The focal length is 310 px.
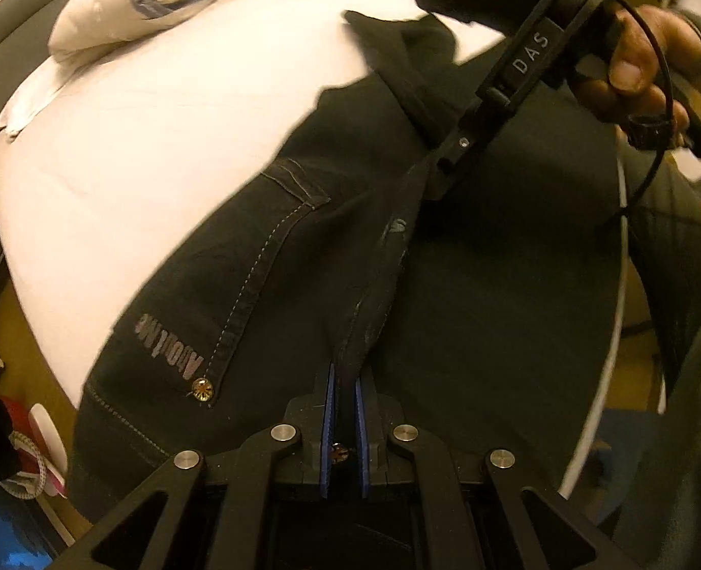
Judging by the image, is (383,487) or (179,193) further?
(179,193)

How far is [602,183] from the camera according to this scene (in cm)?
19.1

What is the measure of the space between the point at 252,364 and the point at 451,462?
133mm

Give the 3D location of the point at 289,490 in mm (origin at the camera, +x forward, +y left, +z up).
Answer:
(63, 15, -50)

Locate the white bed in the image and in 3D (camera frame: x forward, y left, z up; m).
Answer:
(149, 131), at (0.363, 0.305, 0.237)

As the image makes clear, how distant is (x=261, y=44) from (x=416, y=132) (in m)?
0.475

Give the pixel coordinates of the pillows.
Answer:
(114, 19)

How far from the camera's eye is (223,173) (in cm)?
30.6

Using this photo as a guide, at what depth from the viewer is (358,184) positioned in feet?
0.731

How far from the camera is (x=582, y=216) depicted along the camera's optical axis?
0.188 m

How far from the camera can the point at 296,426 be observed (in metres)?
0.079

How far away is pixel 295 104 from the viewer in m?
0.355

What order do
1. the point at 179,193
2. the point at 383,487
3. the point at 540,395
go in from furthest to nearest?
1. the point at 179,193
2. the point at 540,395
3. the point at 383,487

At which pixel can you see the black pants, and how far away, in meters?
(261,289), 0.186 meters

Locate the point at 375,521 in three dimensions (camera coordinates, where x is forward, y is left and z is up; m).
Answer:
(0.113, -0.012, -0.108)

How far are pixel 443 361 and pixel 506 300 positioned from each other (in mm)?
58

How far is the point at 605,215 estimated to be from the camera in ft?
0.609

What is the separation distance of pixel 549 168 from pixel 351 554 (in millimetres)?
289

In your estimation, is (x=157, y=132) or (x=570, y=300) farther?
(x=157, y=132)

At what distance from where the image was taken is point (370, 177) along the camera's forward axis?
8.91 inches
